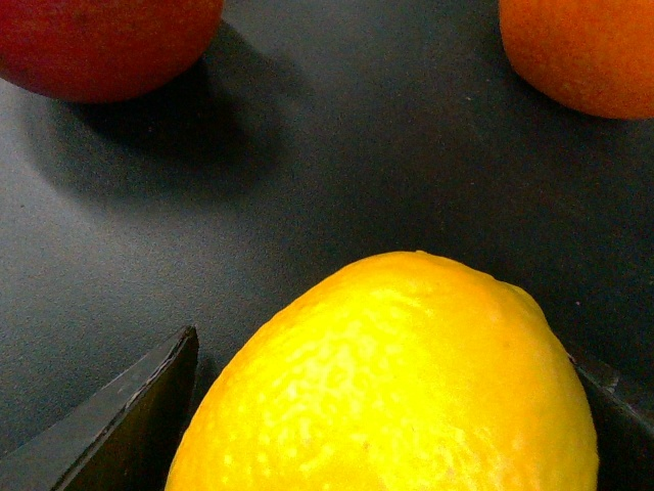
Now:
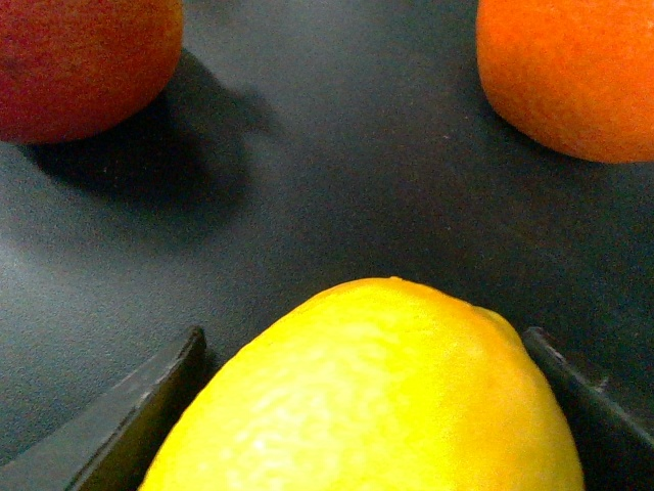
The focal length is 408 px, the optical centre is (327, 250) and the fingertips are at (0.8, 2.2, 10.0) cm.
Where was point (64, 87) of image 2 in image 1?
[125, 43]
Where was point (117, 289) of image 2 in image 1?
[165, 238]
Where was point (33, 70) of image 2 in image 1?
[100, 25]
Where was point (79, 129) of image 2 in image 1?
[132, 86]
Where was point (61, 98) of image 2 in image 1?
[121, 54]
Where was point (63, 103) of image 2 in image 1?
[122, 60]
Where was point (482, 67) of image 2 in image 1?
[505, 26]
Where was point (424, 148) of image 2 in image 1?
[447, 109]
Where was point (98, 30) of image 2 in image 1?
out of view
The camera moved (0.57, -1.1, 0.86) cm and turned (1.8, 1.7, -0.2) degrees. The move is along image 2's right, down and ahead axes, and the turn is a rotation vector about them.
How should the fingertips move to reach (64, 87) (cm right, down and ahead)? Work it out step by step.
In image 1: (125, 43)
Lens distortion: small
With the camera's turn undone = (125, 43) rotated by (-1.8, -1.7, 0.2) degrees = (114, 55)
Shift in x = 114 - 64 = 50 px
Pixels from centre = 114 - 327 = -213 px
Depth = (focal length * move right - pixels from centre * move ahead) / shift = (408 * 0.57 - (-213) * 0.86) / 50 = (232.56 - (-183.18)) / 50 = 415.74 / 50 = 8.3 cm
Right of the camera = (x - centre x) * depth / focal length = (64 - 327) * 8.3 / 408 = -5.4 cm
Down from the camera = (y - centre y) * depth / focal length = (87 - 250) * 8.3 / 408 = -3.3 cm
From the fingertips = (right, down, depth) - fingertips = (-5.4, -3.3, 8.3) - (0.8, 2.2, 10.0) = (-6.2, -5.5, -1.7) cm
Would closing now pinch that exact spot? no
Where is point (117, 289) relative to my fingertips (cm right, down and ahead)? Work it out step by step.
In image 1: (165, 238)
Lens distortion: small
With the camera's turn undone = (165, 238) rotated by (-1.8, -1.7, 0.2) degrees = (151, 250)
Shift in y = 250 - 289 = -39 px
Pixels from centre = 250 - 250 = 0 px
Depth = (focal length * move down - pixels from centre * move ahead) / shift = (408 * (-1.1) - 0 * 0.86) / (-39) = (-448.8 - 0) / (-39) = -448.8 / (-39) = 11.5 cm
Right of the camera = (x - centre x) * depth / focal length = (117 - 327) * 11.5 / 408 = -5.9 cm
Down from the camera = (y - centre y) * depth / focal length = (289 - 250) * 11.5 / 408 = 1.1 cm
From the fingertips = (right, down, depth) - fingertips = (-5.9, 1.1, 11.5) - (0.8, 2.2, 10.0) = (-6.7, -1.1, 1.5) cm
Would closing now pinch that exact spot? no
